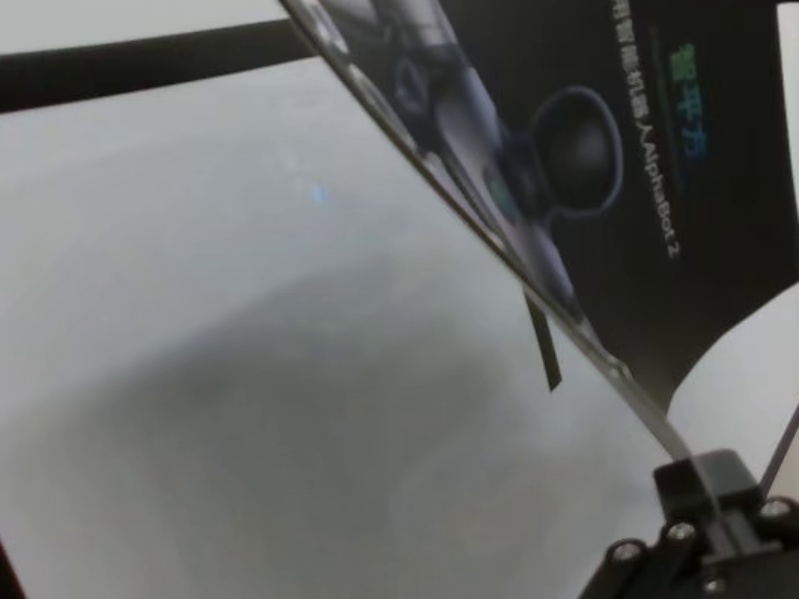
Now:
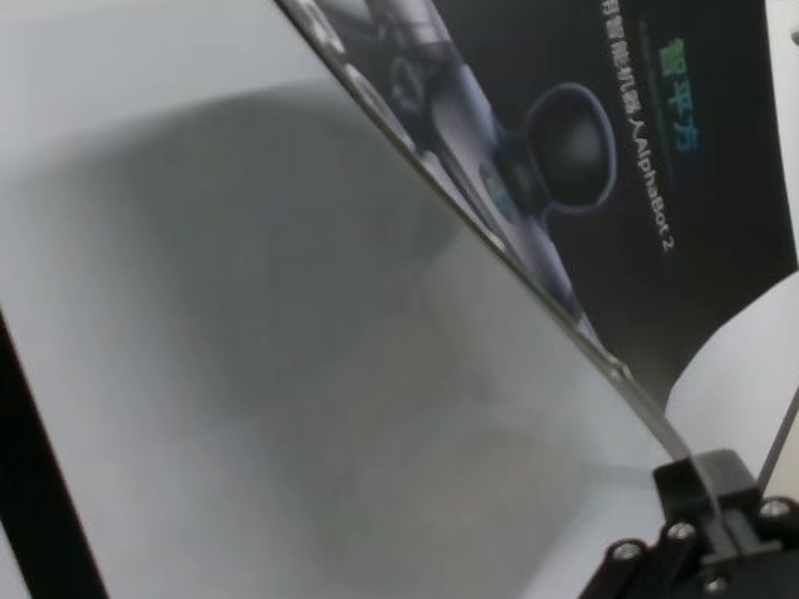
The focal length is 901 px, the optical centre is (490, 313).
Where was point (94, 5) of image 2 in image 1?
[48, 133]
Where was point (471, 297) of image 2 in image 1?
[427, 350]
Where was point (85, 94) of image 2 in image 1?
[42, 212]
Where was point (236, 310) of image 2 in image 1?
[190, 386]
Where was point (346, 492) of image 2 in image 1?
[302, 542]
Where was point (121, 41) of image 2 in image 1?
[74, 161]
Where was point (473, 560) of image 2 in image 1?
[435, 596]
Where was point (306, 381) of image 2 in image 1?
[259, 443]
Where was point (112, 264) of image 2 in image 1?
[70, 357]
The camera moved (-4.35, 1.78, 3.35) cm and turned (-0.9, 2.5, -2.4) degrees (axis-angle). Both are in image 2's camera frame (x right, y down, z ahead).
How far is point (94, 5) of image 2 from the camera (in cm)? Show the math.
Match in image 1: (48, 133)
Lens distortion: small
Corrected for the turn = (48, 133) rotated by (0.9, -2.5, 2.4) degrees = (5, 94)
Shift in x = 5 - 94 = -89 px
Pixels from centre = 5 - 490 = -485 px
Depth = (focal length · move right - pixels from centre · move ahead) / shift = (901 · (-4.35) - (-485) · 3.35) / (-89) = (-3919.35 - (-1624.75)) / (-89) = -2294.6 / (-89) = 25.8 cm
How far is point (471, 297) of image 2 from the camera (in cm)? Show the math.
Match in image 1: (427, 350)
Lens distortion: small
Corrected for the turn = (427, 350) rotated by (0.9, -2.5, 2.4) degrees = (386, 332)
Shift in x = 386 - 471 = -85 px
Pixels from centre = 386 - 490 = -104 px
Depth = (focal length · move right - pixels from centre · move ahead) / shift = (901 · (-4.35) - (-104) · 3.35) / (-85) = (-3919.35 - (-348.4)) / (-85) = -3570.95 / (-85) = 42.0 cm
